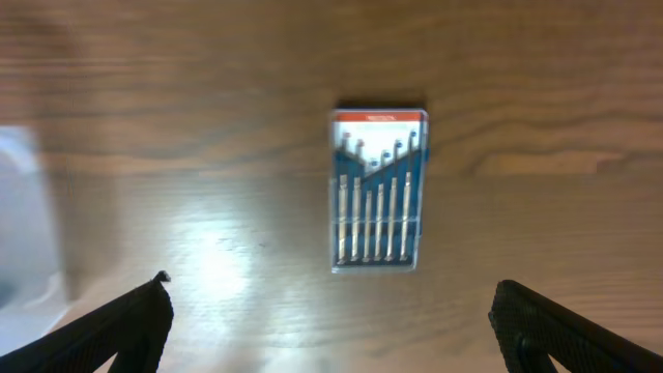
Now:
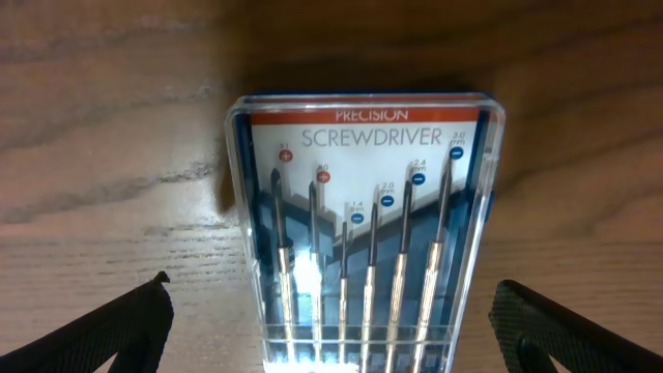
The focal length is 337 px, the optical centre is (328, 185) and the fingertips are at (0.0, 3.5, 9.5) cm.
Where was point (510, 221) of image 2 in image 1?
[437, 166]
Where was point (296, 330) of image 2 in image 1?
[347, 216]
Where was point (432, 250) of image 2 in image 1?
[407, 176]
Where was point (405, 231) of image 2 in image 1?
[395, 168]
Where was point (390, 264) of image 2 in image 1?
[389, 183]
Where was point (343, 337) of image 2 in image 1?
[367, 219]
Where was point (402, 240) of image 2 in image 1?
[394, 172]
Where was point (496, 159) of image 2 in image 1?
[428, 137]
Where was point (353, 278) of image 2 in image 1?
[373, 190]
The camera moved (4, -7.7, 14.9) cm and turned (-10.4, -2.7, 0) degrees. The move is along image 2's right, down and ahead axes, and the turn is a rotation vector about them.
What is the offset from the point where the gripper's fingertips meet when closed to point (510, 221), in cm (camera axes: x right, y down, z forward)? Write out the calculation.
In image 1: (437, 166)
Lens distortion: small
Corrected for the turn = (437, 166) rotated by (10.4, 2.7, 0) degrees = (458, 102)
Disparity in y = 102 − 221 = -119 px
Pixels from centre = 102 − 185 = -83 px
Depth = (focal length × move down − pixels from centre × move ahead) / disparity = (337 × (-7.7) − (-83) × 14.9) / (-119) = (-2594.9 − (-1236.7)) / (-119) = -1358.2 / (-119) = 11.4 cm
Right of the camera = (x − centre x) × depth / focal length = (510 − 328) × 11.4 / 337 = 6.2 cm
Down from the camera = (y − centre y) × depth / focal length = (221 − 185) × 11.4 / 337 = 1.2 cm
Offset = (right, down, depth) − fingertips = (6.2, 1.2, 11.4) − (0.0, 3.5, 9.5) = (6.2, -2.3, 1.9) cm
Between the fingers? no
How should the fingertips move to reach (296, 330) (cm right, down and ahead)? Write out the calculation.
In image 1: (347, 216)
Lens distortion: small
Corrected for the turn = (347, 216) rotated by (10.4, 2.7, 0) degrees = (363, 155)
Disparity in y = 155 − 330 = -175 px
Pixels from centre = 155 − 185 = -30 px
Depth = (focal length × move down − pixels from centre × move ahead) / disparity = (337 × (-7.7) − (-30) × 14.9) / (-175) = (-2594.9 − (-447)) / (-175) = -2147.9 / (-175) = 12.3 cm
Right of the camera = (x − centre x) × depth / focal length = (296 − 328) × 12.3 / 337 = -1.2 cm
Down from the camera = (y − centre y) × depth / focal length = (330 − 185) × 12.3 / 337 = 5.3 cm
Offset = (right, down, depth) − fingertips = (-1.2, 5.3, 12.3) − (0.0, 3.5, 9.5) = (-1.2, 1.8, 2.8) cm
Between the fingers? no
